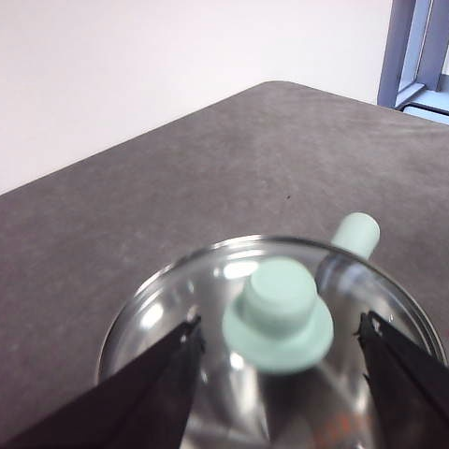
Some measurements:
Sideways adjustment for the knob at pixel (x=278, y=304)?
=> For the fingers to line up with the knob at pixel (x=278, y=304), the hand should shift 0.2 cm to the left.
